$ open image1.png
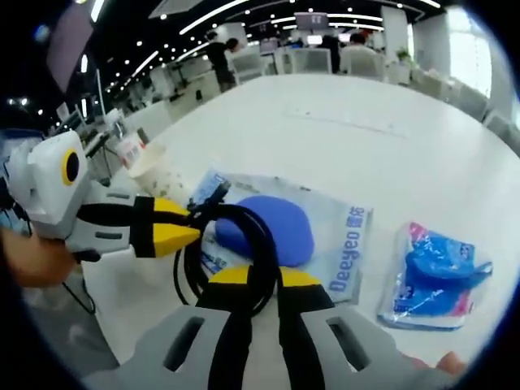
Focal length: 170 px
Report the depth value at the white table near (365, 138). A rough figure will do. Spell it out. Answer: Twenty-seven centimetres
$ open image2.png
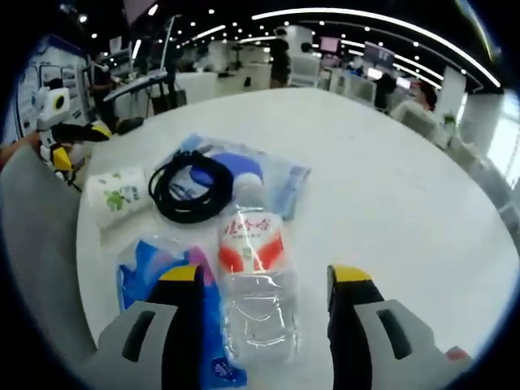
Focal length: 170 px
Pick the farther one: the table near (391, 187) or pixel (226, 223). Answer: The table near (391, 187)
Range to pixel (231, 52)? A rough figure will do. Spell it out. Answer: Three hundred fifty-eight centimetres
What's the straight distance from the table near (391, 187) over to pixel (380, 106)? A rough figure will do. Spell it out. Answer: Two hundred thirteen centimetres
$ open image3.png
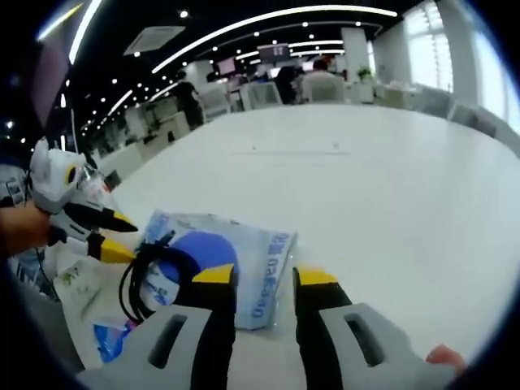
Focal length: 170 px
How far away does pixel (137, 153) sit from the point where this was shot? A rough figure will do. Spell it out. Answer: One hundred fifty-nine centimetres
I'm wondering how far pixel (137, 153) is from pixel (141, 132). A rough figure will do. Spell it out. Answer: Three hundred thirty-two centimetres
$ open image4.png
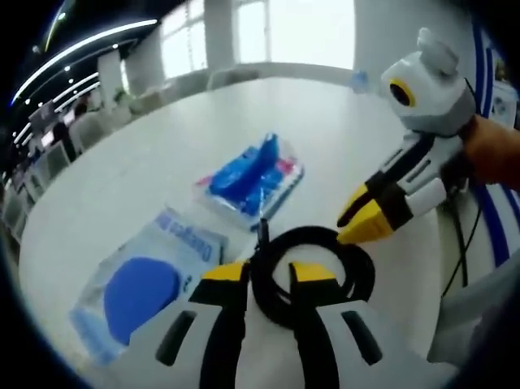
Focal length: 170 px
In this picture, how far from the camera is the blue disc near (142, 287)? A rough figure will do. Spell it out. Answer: Eleven centimetres
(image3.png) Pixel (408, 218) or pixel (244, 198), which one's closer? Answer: Pixel (408, 218)
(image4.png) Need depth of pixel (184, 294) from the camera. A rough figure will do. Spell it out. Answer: Twelve centimetres
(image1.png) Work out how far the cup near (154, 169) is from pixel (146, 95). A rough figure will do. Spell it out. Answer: Five hundred five centimetres
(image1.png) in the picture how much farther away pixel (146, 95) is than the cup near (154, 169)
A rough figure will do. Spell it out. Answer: Three hundred eleven centimetres
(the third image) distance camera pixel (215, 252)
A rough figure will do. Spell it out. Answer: Eighteen centimetres
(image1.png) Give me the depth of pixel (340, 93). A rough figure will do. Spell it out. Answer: Forty-seven centimetres
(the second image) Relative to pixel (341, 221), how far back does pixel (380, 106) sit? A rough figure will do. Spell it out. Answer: One hundred forty-two centimetres
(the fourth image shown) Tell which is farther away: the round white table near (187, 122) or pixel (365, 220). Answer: The round white table near (187, 122)
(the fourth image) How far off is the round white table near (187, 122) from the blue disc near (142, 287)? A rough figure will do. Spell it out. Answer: Forty-nine centimetres
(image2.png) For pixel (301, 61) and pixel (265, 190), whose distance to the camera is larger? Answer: Pixel (301, 61)
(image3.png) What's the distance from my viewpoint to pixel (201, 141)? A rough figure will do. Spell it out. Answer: Sixty-three centimetres
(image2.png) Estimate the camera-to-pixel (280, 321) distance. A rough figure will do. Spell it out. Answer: Eight centimetres
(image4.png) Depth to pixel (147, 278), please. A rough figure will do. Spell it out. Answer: Twelve centimetres
